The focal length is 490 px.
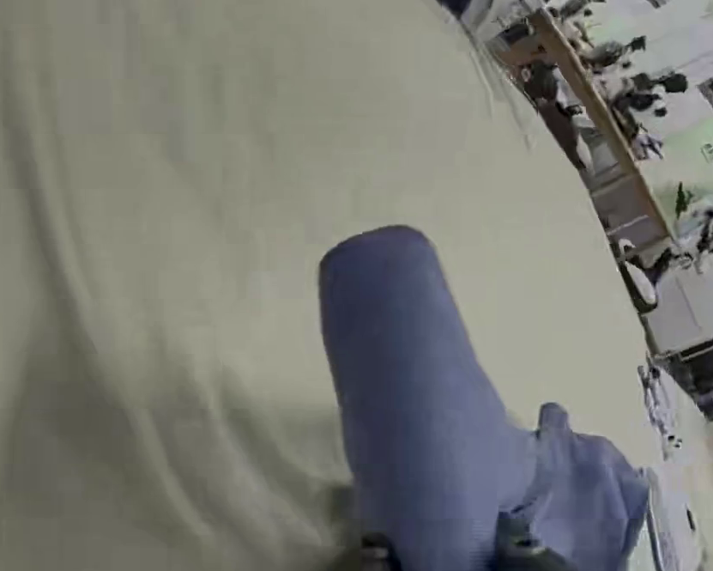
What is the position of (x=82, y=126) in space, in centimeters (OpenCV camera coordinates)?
(-12.6, -7.1, 19.6)

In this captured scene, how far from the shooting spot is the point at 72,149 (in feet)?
0.619

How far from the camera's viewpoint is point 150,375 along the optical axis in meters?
0.181

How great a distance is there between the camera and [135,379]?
17.6cm

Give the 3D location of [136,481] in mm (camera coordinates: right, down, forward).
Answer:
(-83, 70, 161)

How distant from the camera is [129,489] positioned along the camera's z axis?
0.158 m

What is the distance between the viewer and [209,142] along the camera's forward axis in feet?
0.838

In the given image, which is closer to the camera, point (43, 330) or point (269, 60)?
point (43, 330)

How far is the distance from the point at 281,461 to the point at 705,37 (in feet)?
25.047

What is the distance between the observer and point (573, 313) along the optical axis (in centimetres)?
64.1

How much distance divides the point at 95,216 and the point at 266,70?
0.608 feet

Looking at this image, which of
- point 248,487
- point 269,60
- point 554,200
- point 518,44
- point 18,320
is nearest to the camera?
point 18,320

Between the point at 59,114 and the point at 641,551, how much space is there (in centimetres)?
69.7

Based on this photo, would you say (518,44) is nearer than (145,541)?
No

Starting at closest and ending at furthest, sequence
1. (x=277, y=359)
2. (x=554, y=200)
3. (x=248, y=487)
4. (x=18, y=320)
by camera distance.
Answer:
1. (x=18, y=320)
2. (x=248, y=487)
3. (x=277, y=359)
4. (x=554, y=200)

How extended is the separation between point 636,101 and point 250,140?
4.712 metres

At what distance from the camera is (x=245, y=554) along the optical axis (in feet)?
0.579

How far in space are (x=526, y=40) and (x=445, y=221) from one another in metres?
1.321

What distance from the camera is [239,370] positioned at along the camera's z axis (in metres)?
0.214

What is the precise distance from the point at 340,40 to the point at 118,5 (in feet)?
0.815

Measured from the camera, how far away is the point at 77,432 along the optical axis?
0.500 ft

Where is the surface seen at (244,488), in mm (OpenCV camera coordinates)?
(-48, 83, 190)
